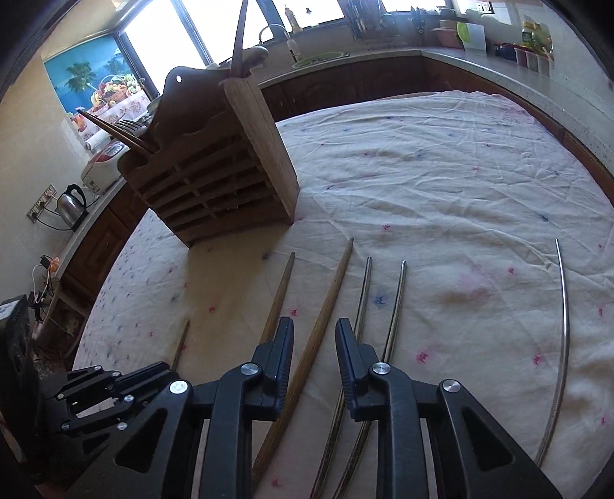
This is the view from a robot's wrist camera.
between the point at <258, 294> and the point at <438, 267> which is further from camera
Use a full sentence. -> Comparing the point at <438, 267> and the point at <258, 294>, the more distant object is the point at <258, 294>.
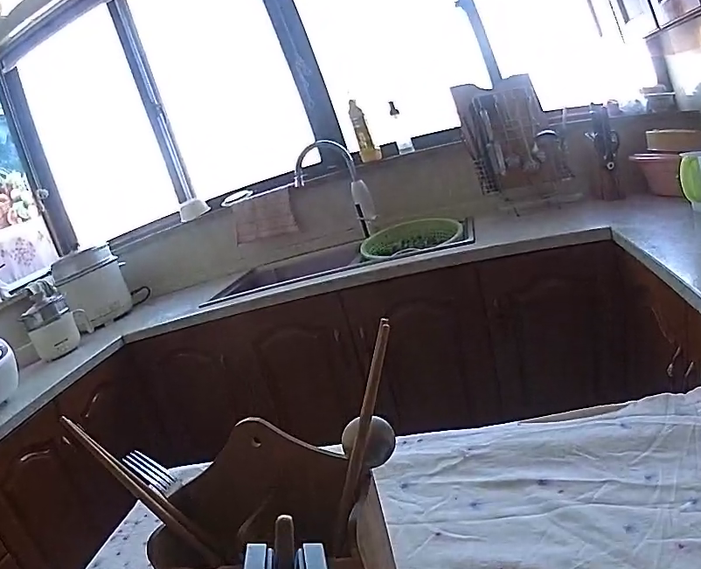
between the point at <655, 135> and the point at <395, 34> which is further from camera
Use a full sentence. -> Comparing the point at <395, 34> and the point at <655, 135>, the more distant object is the point at <395, 34>.
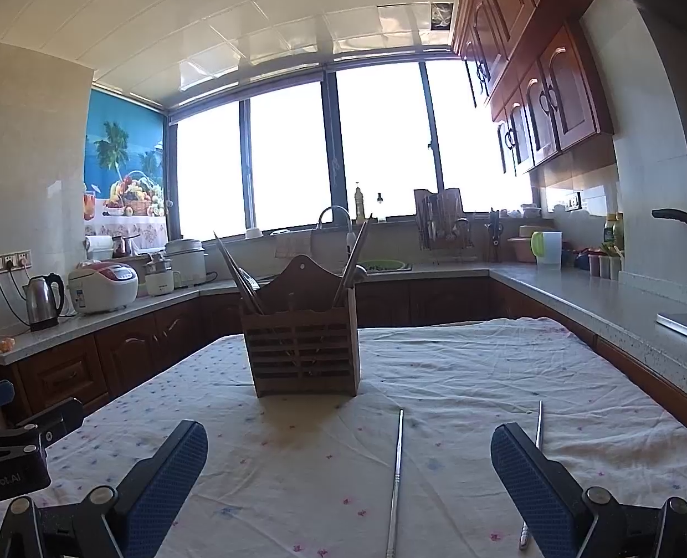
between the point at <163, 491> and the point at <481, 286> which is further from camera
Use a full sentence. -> Comparing the point at <481, 286> and the point at <163, 491>, the more distant object is the point at <481, 286>.
